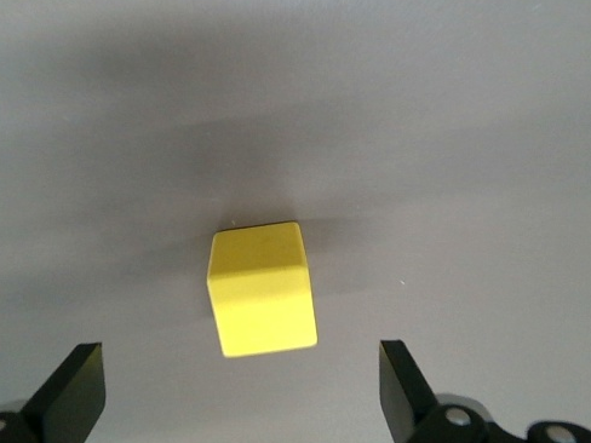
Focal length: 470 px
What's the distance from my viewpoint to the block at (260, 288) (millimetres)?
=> 231 millimetres
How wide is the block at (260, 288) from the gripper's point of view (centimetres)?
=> 5.0 centimetres
